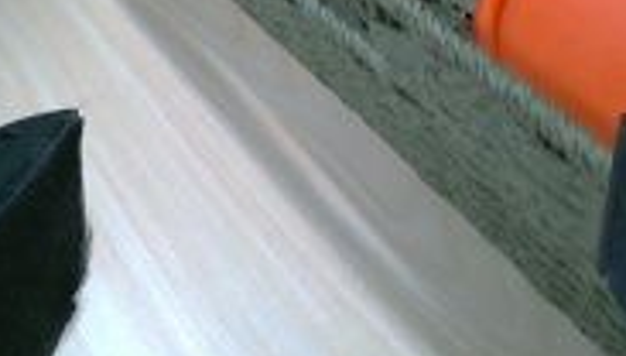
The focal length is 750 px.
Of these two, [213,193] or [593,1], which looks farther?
[213,193]

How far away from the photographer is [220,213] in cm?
30.5

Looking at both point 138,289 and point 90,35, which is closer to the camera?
point 138,289

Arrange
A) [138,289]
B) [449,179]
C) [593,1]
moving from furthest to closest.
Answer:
[138,289] → [593,1] → [449,179]

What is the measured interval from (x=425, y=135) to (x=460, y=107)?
0.149ft

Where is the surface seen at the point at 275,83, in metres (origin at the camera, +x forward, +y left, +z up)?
(0.322, 0.017, 0.041)

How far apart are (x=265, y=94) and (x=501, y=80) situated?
0.570 feet

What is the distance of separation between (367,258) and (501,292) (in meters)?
0.048

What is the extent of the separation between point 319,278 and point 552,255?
9.5 cm

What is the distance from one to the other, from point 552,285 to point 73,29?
0.858ft

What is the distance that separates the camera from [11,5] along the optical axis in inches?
15.46

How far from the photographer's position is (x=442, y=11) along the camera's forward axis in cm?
30.7

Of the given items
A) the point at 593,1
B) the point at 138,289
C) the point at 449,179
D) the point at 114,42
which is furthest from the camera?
the point at 114,42

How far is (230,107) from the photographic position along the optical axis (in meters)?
0.324

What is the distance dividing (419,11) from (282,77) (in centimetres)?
15.7

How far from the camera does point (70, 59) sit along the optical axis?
363 mm

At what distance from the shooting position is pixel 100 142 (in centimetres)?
33.8

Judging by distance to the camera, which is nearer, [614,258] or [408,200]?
[614,258]

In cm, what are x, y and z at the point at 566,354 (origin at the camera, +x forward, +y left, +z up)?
(25.0, -8.1, -5.6)

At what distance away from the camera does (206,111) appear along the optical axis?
1.073ft

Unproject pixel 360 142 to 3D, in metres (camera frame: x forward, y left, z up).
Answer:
(0.299, -0.019, 0.015)

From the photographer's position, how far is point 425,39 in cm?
17.3

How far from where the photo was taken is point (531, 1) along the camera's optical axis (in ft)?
0.921
